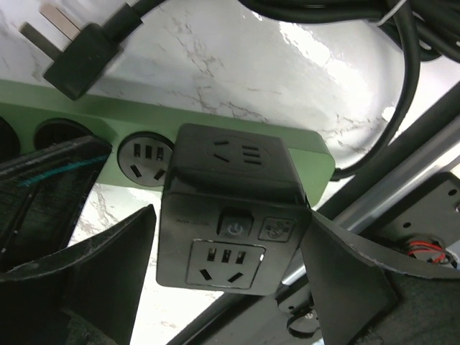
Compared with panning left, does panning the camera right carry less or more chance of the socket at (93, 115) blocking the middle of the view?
less
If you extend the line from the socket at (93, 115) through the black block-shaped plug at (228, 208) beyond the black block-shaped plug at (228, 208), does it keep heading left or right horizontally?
right
